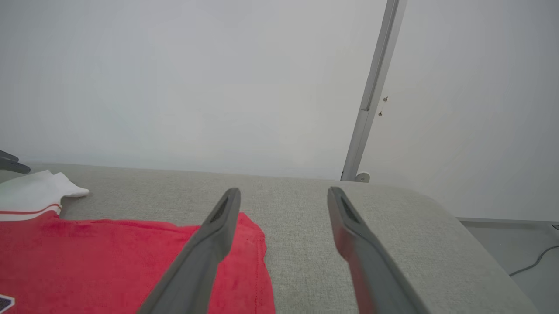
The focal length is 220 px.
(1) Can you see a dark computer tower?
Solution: No
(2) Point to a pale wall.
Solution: (174,87)
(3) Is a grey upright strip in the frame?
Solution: Yes
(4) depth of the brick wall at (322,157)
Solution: No brick wall visible
